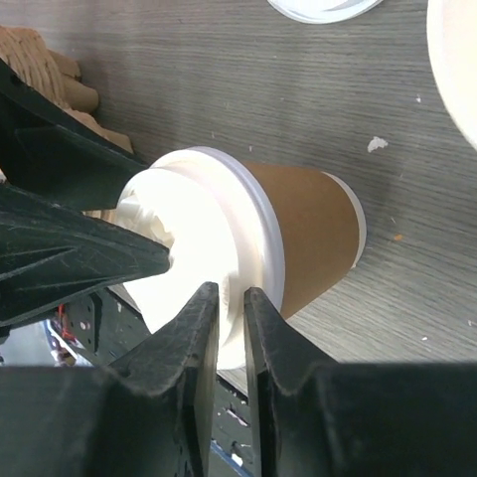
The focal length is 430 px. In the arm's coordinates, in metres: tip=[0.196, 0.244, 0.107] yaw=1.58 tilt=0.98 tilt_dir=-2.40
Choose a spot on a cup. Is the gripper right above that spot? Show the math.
Cup: pixel (260, 226)
Spot straight below the gripper: (318, 267)
Error right in the picture ~ 0.005 m (measured in the arm's xy plane; from this camera angle, the point appears left of the landing spot)
Error up in the picture ~ 0.024 m
Picture right, in the arm's axes = (cos(yaw), sin(yaw)) = (cos(1.58), sin(1.58)) = (-0.009, 1.000)
Picture up, in the arm's axes = (-sin(yaw), cos(yaw)) = (-1.000, -0.009)
Move = error right * picture right + error up * picture up = 0.005 * (-0.009, 1.000) + 0.024 * (-1.000, -0.009) = (-0.024, 0.005) m
Goal = tip + move = (0.196, 0.244) + (-0.024, 0.005) = (0.172, 0.249) m
Distance to move = sqrt((-0.024)**2 + 0.005**2) = 0.025 m
Lined up (within 0.02 m)? 0.025 >= 0.02, so no
